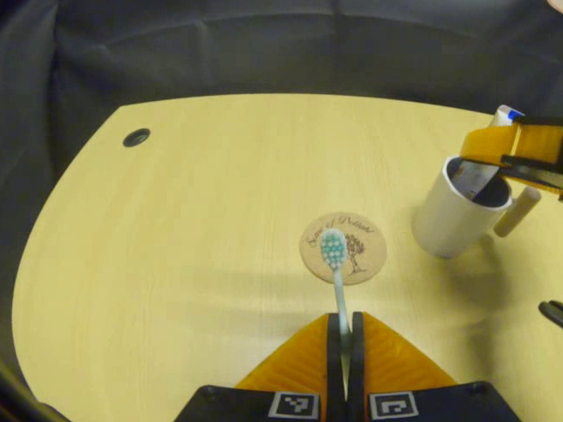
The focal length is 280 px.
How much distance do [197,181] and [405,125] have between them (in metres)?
0.427

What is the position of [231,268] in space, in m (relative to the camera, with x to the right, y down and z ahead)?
(-0.066, 0.083, 0.339)

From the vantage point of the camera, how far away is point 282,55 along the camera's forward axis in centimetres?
63.0

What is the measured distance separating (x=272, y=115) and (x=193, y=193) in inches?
10.26

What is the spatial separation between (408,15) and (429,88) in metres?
0.253

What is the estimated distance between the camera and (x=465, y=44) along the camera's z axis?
462 millimetres

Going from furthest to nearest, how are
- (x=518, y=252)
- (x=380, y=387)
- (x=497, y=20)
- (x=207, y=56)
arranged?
1. (x=207, y=56)
2. (x=497, y=20)
3. (x=518, y=252)
4. (x=380, y=387)

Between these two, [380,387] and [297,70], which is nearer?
[380,387]

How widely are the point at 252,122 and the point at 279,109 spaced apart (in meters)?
0.075

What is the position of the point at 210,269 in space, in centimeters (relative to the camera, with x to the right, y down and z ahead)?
(-9.6, 8.5, 34.1)

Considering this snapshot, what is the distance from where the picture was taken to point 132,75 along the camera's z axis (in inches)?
28.53

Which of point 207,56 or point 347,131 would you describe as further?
point 207,56

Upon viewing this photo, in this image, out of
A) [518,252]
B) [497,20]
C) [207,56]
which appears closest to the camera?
[518,252]

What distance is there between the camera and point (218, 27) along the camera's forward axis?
0.584 m

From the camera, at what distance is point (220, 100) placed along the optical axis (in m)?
0.625

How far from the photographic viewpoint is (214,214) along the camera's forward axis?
1.312 feet

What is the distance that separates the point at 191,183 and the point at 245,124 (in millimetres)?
193

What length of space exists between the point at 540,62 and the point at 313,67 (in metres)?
0.702

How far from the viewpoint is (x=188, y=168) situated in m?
0.472

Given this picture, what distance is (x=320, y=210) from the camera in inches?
15.03

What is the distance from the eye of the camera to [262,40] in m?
0.604

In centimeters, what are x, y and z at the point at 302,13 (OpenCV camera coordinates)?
(1.3, -57.4, 52.4)

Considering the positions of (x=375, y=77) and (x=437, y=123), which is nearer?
(x=437, y=123)
